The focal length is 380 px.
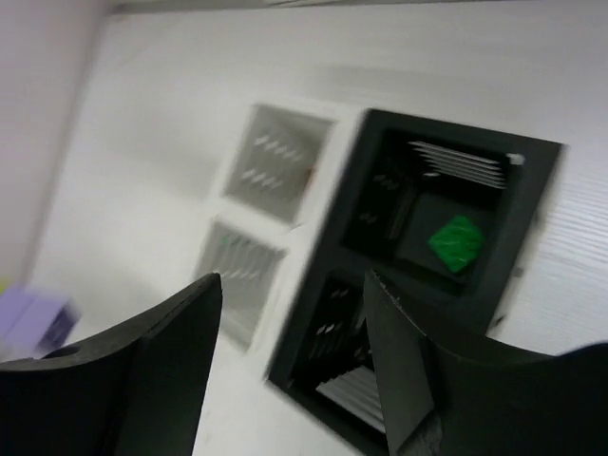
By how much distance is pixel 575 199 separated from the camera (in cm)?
27.3

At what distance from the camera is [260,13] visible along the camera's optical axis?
1.571 feet

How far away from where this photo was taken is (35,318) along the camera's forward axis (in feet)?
1.071

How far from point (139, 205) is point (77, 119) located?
296mm

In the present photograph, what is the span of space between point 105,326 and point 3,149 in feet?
1.200

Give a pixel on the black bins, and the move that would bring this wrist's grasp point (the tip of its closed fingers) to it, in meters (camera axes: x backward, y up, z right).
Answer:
[353, 214], offset (-0.077, 0.029, 0.034)

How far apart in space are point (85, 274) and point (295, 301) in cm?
53.4

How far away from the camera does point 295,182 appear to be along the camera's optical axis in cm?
34.7

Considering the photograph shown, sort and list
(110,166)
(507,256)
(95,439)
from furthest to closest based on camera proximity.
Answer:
(110,166), (507,256), (95,439)

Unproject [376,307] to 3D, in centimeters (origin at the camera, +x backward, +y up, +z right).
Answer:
(-12.5, -2.5, 2.3)

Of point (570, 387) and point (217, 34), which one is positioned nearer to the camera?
point (570, 387)

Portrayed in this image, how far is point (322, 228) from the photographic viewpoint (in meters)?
0.236

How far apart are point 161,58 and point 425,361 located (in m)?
0.644

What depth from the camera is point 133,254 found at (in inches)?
22.09

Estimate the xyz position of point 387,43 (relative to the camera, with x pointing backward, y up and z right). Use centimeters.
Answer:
(-37.4, 18.8, 8.1)

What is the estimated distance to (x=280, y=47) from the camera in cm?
45.2

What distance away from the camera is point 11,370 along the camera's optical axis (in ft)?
0.144

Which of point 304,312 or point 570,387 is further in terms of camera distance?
point 304,312
